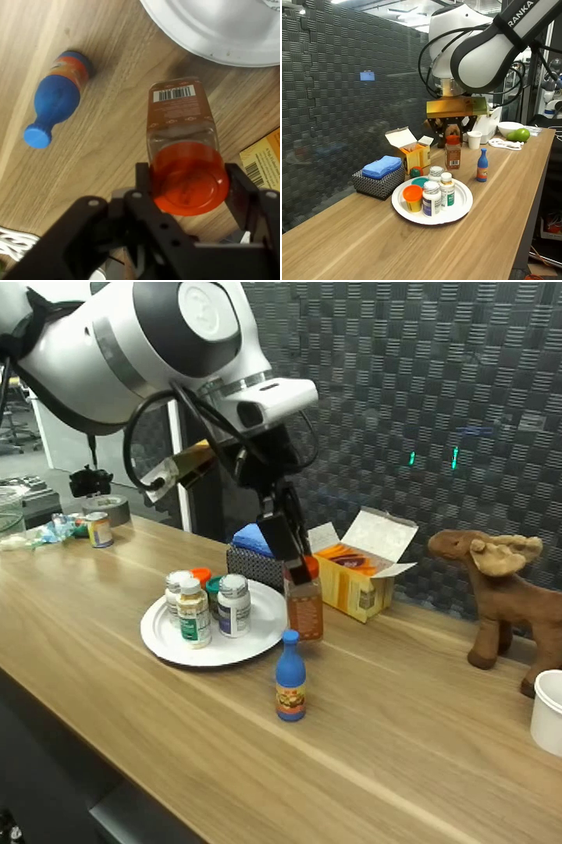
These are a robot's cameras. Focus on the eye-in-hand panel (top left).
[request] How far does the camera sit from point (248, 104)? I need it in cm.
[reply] 28.3 cm
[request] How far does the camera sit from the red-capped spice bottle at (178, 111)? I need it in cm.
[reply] 18.5 cm
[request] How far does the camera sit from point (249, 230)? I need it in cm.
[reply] 13.3 cm
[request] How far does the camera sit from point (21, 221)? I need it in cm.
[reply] 42.8 cm
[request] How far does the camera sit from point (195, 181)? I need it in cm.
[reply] 15.1 cm
